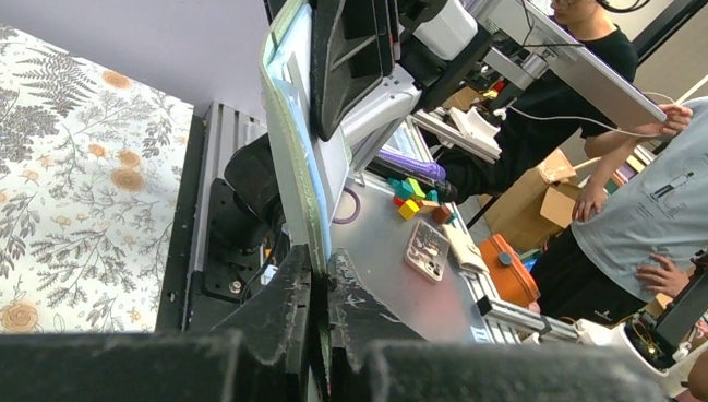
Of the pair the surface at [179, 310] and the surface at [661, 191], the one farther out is the surface at [661, 191].
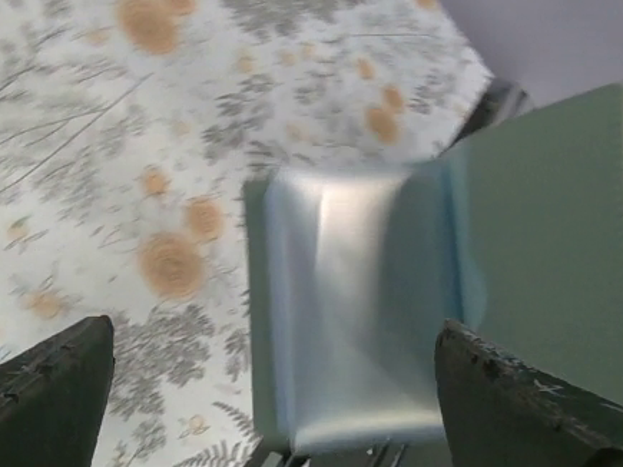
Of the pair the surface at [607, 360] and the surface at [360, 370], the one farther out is the surface at [360, 370].
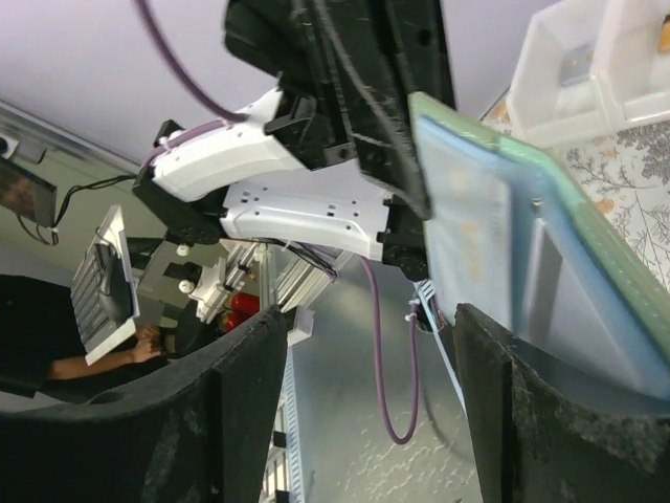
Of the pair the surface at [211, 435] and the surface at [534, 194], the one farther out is the surface at [534, 194].
